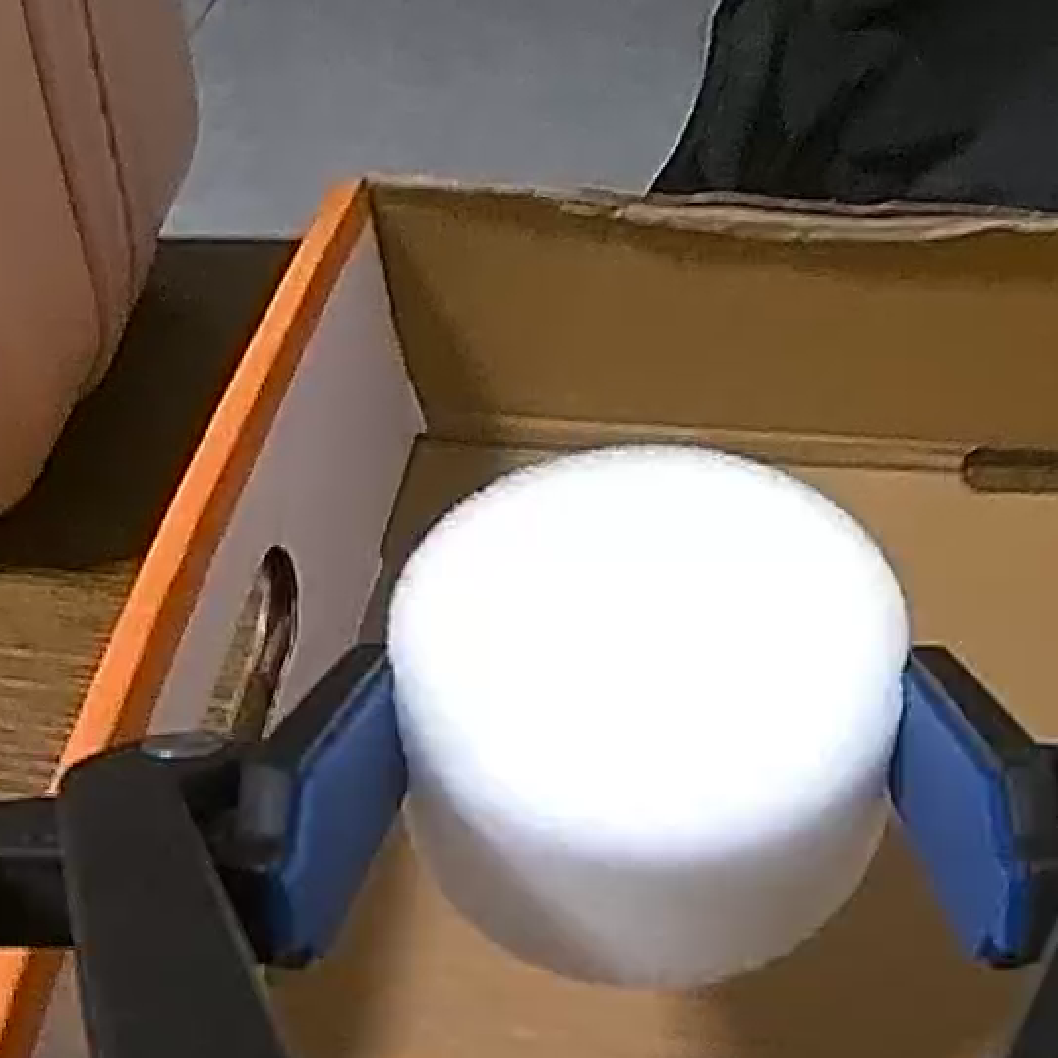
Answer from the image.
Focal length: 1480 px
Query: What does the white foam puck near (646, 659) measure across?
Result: Approximately 0.048m.
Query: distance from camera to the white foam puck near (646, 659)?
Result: Approximately 0.140m.
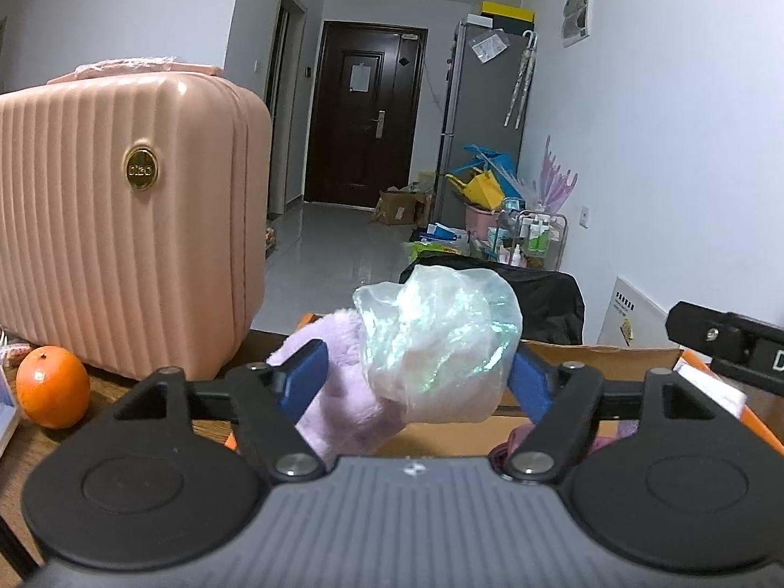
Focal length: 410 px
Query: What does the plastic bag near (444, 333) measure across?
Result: Approximately 0.050m.
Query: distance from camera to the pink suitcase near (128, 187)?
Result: Approximately 0.202m.
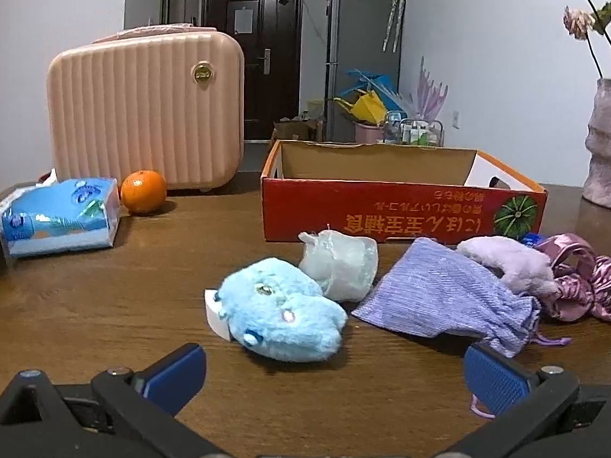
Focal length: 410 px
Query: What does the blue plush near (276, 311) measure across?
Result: Approximately 0.085m.
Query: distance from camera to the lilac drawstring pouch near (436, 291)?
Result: Approximately 0.281m.
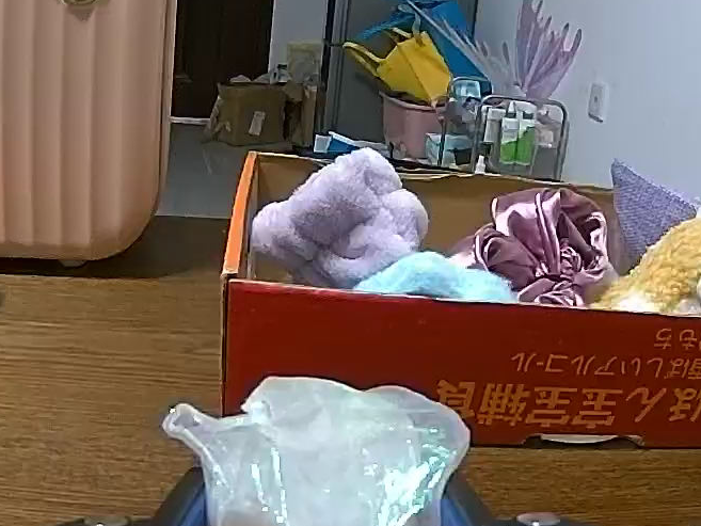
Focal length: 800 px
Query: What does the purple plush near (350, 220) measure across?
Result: Approximately 0.063m.
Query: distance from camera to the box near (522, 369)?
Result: Approximately 0.320m.
